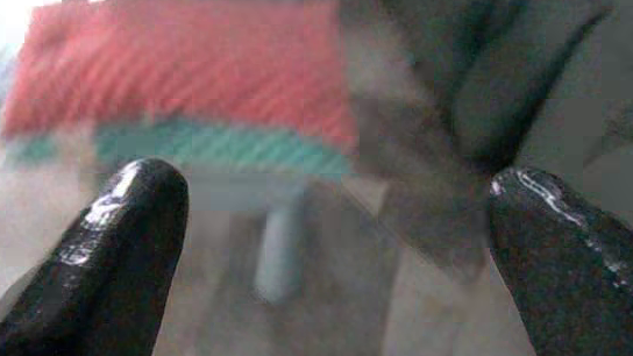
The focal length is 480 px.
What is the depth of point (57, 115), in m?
0.541
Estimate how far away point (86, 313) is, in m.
0.060
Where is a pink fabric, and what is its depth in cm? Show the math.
Location: (132, 56)
Endpoints: (19, 60), (343, 73)
Size in the image = sqrt((343 - 19)^2 + (73 - 60)^2) = 324 px
Physical size: about 39.9 cm
Distance = focal length * physical size / size in the image = 480 * 39.9 / 324 = 59.1 cm
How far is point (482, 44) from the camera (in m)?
1.009
